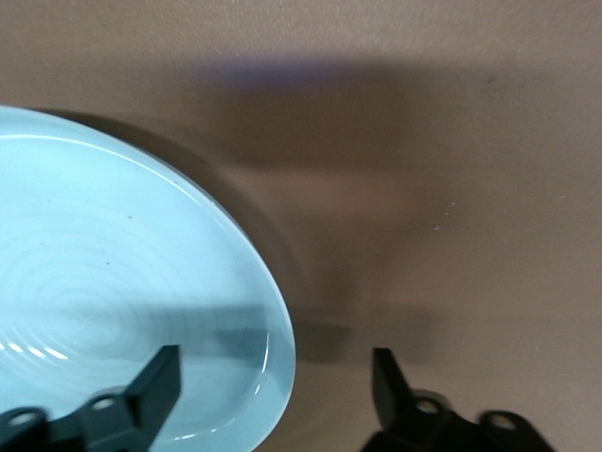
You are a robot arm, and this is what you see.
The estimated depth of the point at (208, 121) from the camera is 12.5 cm.
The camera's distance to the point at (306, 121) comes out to 12.4 cm.
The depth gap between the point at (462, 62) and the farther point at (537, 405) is 6.3 cm.
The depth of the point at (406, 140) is 12.5 cm.
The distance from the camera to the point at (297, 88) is 12.0 cm.
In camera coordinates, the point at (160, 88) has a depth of 12.1 cm.
